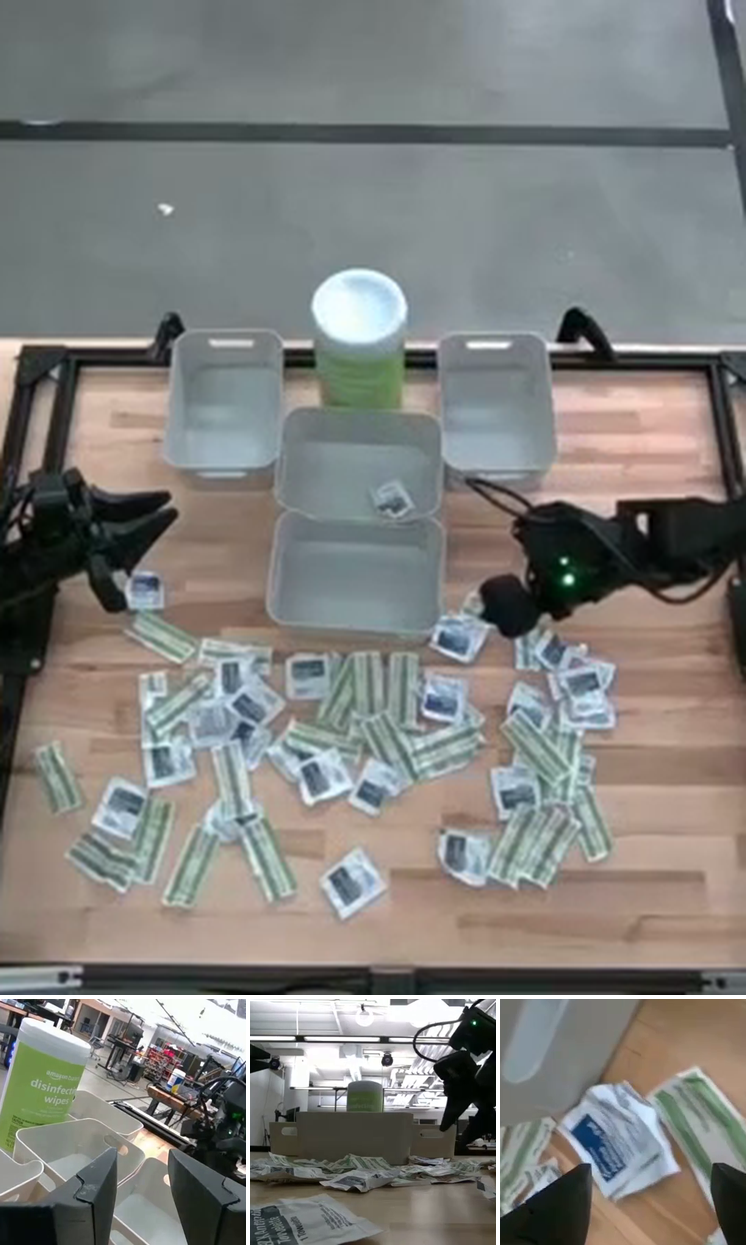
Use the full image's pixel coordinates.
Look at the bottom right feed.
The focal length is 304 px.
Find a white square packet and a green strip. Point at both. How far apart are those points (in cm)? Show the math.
White square packet: at (621, 1141), depth ≈ 16.8 cm
Green strip: at (710, 1132), depth ≈ 14.0 cm
Offset across the image ≈ 4.2 cm
Depth offset = 16.8 - 14.0 = 2.8 cm
Straight-line distance = √(offset across the image² + depth offset²) = √(4.2² + 2.8²) = 5.0 cm
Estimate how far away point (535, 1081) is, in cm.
13.5
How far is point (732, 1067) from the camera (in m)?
0.133
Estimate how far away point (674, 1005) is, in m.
0.146
